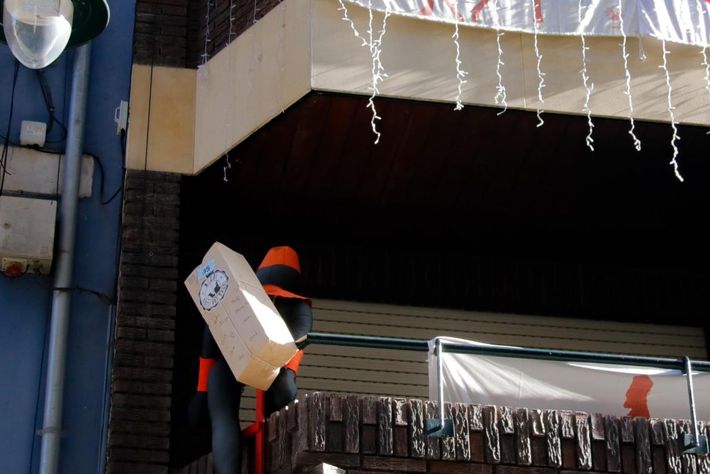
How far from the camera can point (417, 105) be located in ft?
32.2

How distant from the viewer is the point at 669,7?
10.2 metres

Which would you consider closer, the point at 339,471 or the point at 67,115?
the point at 339,471

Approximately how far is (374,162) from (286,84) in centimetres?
92

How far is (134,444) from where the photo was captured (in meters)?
9.30

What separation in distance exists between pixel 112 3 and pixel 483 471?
13.2ft

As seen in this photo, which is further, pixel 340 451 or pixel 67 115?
pixel 67 115

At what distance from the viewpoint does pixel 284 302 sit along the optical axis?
9211 mm

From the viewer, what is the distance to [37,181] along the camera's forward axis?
402 inches

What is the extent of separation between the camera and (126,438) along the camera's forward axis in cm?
930

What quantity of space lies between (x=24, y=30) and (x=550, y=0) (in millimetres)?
3067

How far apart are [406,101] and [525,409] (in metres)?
1.92

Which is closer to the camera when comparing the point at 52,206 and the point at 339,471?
the point at 339,471

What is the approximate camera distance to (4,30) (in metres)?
9.21

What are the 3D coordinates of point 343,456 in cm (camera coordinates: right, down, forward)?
(-5, 106, 856)

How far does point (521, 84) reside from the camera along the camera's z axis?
9.87m

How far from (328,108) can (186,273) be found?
1665 mm

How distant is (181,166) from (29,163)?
34.4 inches

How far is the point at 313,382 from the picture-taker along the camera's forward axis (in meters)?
10.7

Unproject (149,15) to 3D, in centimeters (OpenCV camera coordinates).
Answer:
(-124, -133, 1060)

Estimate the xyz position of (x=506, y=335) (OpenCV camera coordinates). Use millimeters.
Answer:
(982, 637, 11291)
